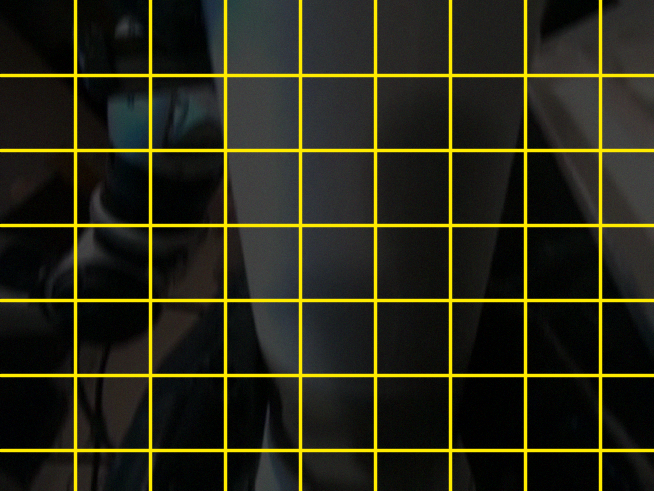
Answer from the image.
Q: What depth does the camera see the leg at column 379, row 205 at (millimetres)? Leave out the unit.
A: 53
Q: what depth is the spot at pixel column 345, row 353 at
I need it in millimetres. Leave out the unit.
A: 65
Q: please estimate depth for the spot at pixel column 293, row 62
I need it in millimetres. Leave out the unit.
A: 47
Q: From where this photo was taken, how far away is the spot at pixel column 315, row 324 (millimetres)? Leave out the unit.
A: 64
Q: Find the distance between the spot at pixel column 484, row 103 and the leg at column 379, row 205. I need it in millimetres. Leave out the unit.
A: 18
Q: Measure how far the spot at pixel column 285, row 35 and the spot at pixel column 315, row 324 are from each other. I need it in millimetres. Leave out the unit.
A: 41
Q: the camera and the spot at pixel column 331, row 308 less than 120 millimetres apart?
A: yes
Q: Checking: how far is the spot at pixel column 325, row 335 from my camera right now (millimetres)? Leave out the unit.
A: 64
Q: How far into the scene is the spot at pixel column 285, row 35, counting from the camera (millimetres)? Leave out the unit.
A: 46
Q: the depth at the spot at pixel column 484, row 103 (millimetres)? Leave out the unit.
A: 49
